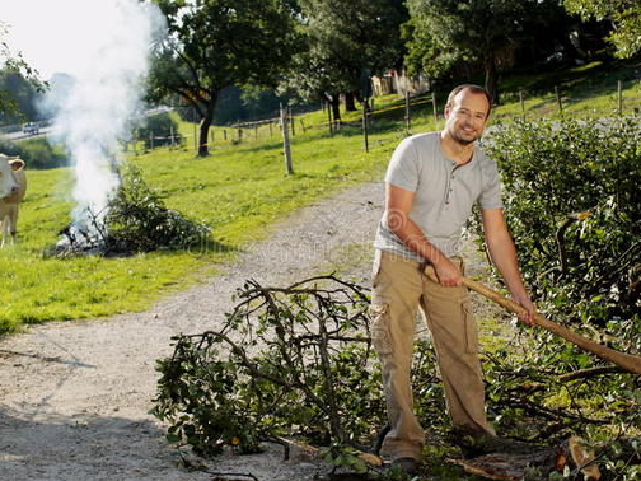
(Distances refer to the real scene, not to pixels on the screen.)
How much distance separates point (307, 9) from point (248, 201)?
2826 cm

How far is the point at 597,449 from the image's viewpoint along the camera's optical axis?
3.85m

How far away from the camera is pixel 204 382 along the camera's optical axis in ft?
16.5

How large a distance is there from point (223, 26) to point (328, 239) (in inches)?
1077

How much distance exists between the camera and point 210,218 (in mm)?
16158

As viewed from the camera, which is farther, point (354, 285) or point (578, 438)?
point (354, 285)

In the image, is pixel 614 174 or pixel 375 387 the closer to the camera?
pixel 375 387

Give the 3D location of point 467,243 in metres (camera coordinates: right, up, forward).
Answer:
(2.17, -0.05, 11.37)

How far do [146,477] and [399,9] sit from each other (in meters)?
39.8

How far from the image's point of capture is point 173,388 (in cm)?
483

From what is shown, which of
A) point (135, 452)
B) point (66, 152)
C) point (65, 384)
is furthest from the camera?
point (66, 152)

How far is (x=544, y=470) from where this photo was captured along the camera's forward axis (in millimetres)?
3996

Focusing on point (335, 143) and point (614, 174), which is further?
point (335, 143)

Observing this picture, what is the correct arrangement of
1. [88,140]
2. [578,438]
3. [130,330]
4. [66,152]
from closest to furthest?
1. [578,438]
2. [130,330]
3. [88,140]
4. [66,152]

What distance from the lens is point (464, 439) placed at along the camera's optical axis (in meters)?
4.56

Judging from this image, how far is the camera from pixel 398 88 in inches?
2153

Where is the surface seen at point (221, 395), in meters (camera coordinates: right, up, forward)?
(-0.61, -0.95, 4.79)

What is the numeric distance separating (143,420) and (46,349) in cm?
279

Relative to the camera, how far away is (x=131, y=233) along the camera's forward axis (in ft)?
46.1

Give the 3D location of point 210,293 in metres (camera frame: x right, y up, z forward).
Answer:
(-1.49, -0.71, 10.49)

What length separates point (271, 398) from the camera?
510 centimetres

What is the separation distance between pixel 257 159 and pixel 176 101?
21.2m

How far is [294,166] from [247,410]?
20677 mm
